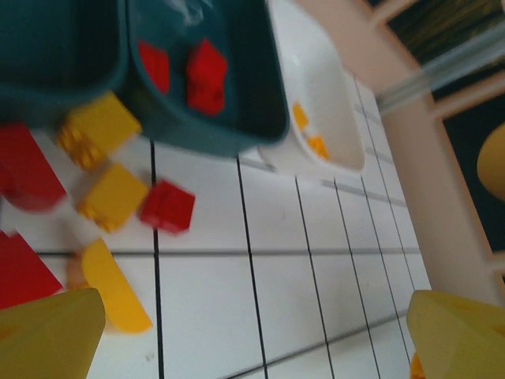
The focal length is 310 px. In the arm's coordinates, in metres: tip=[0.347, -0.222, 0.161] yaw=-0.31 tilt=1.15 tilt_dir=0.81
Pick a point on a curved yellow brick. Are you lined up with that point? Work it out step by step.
Curved yellow brick: at (127, 315)
Going straight down, the gripper lands at: (82, 332)
Error right in the image ~ 0.013 m
Error up in the image ~ 0.008 m
Image right, in the arm's axes = (cos(yaw), sin(yaw)) = (cos(-0.31), sin(-0.31)) = (0.952, -0.305)
Image up, in the arm's axes = (-sin(yaw), cos(yaw)) = (0.305, 0.952)
Move = error right * image right + error up * image up = 0.013 * (0.952, -0.305) + 0.008 * (0.305, 0.952) = (0.015, 0.004) m
New position = tip + move = (0.347, -0.222) + (0.015, 0.004) = (0.362, -0.218) m
Length of the move = sqrt(0.015**2 + 0.004**2) = 0.016 m
Lined up (within 0.02 m)? 0.016 < 0.02, so yes
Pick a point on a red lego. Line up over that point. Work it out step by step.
Red lego: at (167, 211)
Going straight down, the gripper lands at: (82, 332)
Error right in the image ~ 0.032 m
Error up in the image ~ 0.084 m
Image right, in the arm's axes = (cos(yaw), sin(yaw)) = (cos(-0.31), sin(-0.31)) = (0.952, -0.305)
Image up, in the arm's axes = (-sin(yaw), cos(yaw)) = (0.305, 0.952)
Move = error right * image right + error up * image up = 0.032 * (0.952, -0.305) + 0.084 * (0.305, 0.952) = (0.056, 0.070) m
New position = tip + move = (0.347, -0.222) + (0.056, 0.070) = (0.403, -0.152) m
Length of the move = sqrt(0.056**2 + 0.070**2) = 0.090 m
Lined up before moving (within 0.02 m)? 0.090 >= 0.02, so no
